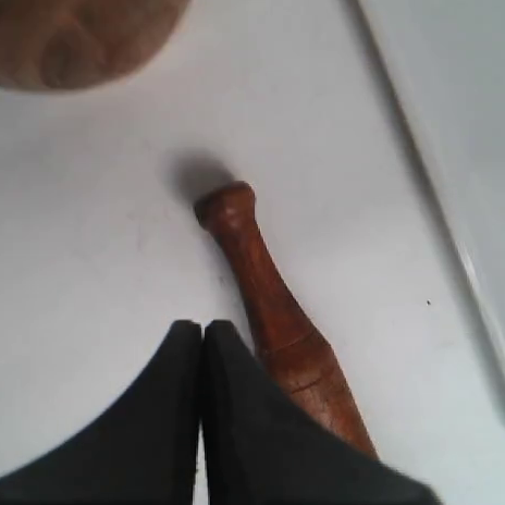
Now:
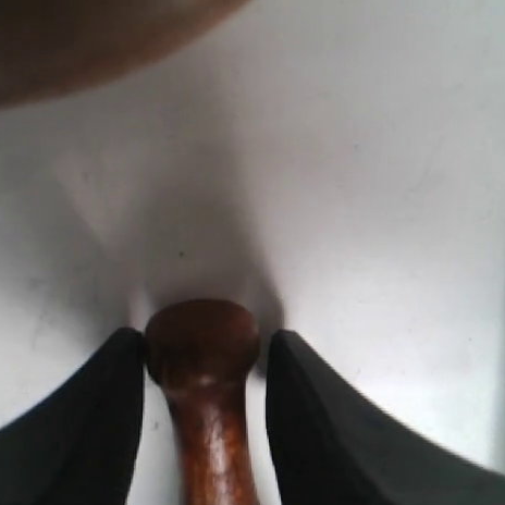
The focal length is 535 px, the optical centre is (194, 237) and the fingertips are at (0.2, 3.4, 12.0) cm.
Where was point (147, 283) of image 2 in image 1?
[187, 195]
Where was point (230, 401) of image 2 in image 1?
[247, 218]
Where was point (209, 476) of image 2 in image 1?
[249, 264]
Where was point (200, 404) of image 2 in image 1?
[230, 224]
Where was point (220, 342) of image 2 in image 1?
[231, 196]
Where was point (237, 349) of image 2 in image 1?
[243, 198]
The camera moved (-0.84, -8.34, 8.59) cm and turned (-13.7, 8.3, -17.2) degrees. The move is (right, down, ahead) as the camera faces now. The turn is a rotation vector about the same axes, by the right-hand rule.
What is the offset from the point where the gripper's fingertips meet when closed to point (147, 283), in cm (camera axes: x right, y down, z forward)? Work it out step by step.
In image 1: (187, 195)
Lens distortion: small
Corrected for the turn = (187, 195) rotated by (13.7, -8.3, 17.2) degrees = (141, 50)
Parallax in y = 50 - 283 = -233 px
Pixels from centre = 50 - 237 = -187 px
Depth = (focal length × move down - pixels from centre × move ahead) / parallax = (535 × (-8.34) - (-187) × 8.59) / (-233) = (-4461.9 - (-1606.33)) / (-233) = -2855.57 / (-233) = 12.3 cm
Right of the camera = (x - centre x) × depth / focal length = (147 - 194) × 12.3 / 535 = -1.1 cm
Down from the camera = (y - centre y) × depth / focal length = (283 - 237) × 12.3 / 535 = 1.1 cm
Offset = (right, down, depth) - fingertips = (-1.1, 1.1, 12.3) - (0.2, 3.4, 12.0) = (-1.3, -2.3, 0.3) cm
If I closed now, would that point be between the fingertips? no
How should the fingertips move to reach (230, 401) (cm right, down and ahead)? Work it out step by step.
In image 1: (247, 218)
Lens distortion: small
Corrected for the turn = (247, 218) rotated by (13.7, -8.3, 17.2) degrees = (194, 94)
Parallax in y = 94 - 401 = -307 px
Pixels from centre = 94 - 237 = -143 px
Depth = (focal length × move down - pixels from centre × move ahead) / parallax = (535 × (-8.34) - (-143) × 8.59) / (-307) = (-4461.9 - (-1228.37)) / (-307) = -3233.53 / (-307) = 10.5 cm
Right of the camera = (x - centre x) × depth / focal length = (230 - 194) × 10.5 / 535 = 0.7 cm
Down from the camera = (y - centre y) × depth / focal length = (401 - 237) × 10.5 / 535 = 3.2 cm
Offset = (right, down, depth) - fingertips = (0.7, 3.2, 10.5) - (0.2, 3.4, 12.0) = (0.5, -0.2, -1.5) cm
If I closed now, would that point be between the fingertips? yes
